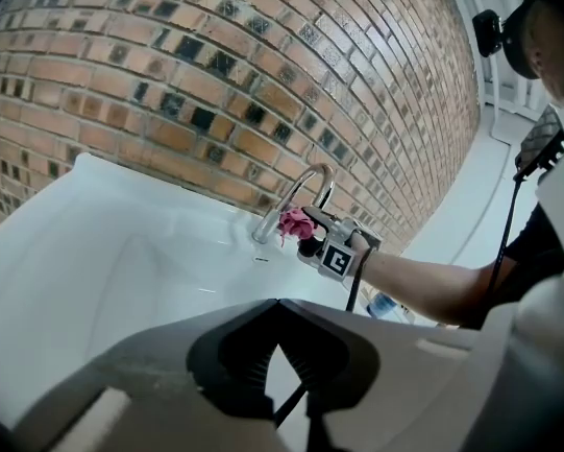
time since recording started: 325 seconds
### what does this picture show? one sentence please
someone wearing a device on their hand holds a pink cloth against a curved chrome faucet on a white basin, with a brick-patterned wall behind it.

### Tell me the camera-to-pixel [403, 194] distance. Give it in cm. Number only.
70.4

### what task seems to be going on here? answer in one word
cleaning

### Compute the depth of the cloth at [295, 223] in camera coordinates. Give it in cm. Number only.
35.3

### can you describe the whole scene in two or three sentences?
a smooth white basin or tub with a shiny curved faucet sits against a wall of brown, tan and dark bricks. a person's arm reaches in from the right, with a device bearing a square black-and-white marker on the hand and a pink cloth held by the faucet. dark gripper fingers show at the bottom of the view.

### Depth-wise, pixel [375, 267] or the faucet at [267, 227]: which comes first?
pixel [375, 267]

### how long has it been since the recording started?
325 seconds

